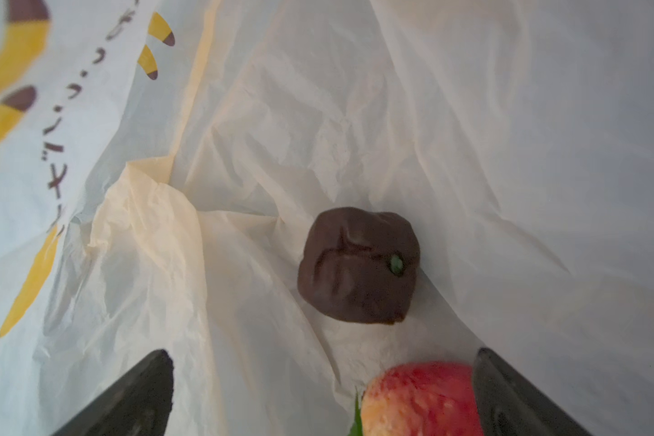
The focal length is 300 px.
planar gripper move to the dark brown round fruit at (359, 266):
17 mm right, then 0 mm up
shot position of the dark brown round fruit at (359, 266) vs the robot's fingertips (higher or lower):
higher
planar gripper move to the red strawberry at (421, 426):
38 mm right, then 35 mm down
